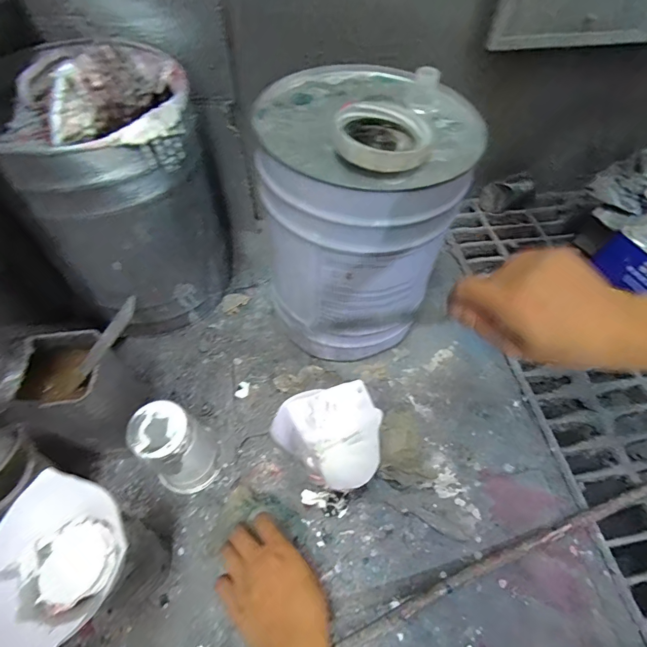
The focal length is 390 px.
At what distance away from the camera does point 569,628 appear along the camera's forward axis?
45.9cm

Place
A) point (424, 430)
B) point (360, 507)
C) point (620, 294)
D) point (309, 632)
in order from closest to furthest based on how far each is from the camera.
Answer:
1. point (620, 294)
2. point (309, 632)
3. point (360, 507)
4. point (424, 430)

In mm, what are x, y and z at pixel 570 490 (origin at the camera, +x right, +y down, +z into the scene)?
(352, 237, 555)

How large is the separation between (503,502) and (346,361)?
29.8 centimetres

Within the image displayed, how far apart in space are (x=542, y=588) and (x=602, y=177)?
696 millimetres

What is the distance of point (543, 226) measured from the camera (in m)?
0.833

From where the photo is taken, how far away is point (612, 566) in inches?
19.71

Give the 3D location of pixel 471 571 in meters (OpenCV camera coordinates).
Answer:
(0.180, 0.302, 0.474)

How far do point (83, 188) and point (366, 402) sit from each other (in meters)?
0.405

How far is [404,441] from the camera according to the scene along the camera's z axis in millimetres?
570

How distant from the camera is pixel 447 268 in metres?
0.771

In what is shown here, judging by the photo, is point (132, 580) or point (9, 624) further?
point (132, 580)

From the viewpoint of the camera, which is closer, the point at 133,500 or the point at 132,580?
the point at 132,580

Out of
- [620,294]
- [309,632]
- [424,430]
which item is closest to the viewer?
[620,294]

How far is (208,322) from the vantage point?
0.684 metres

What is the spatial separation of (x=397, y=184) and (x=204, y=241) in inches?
12.97

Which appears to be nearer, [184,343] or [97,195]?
[97,195]

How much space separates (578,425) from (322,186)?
21.08 inches

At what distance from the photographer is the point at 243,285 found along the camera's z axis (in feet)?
2.402

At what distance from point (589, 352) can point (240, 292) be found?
0.562 metres

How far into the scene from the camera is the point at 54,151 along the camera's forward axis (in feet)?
1.280

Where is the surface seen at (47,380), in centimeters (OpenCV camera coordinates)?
(-32.3, 6.7, 45.6)

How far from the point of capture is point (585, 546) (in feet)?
1.686
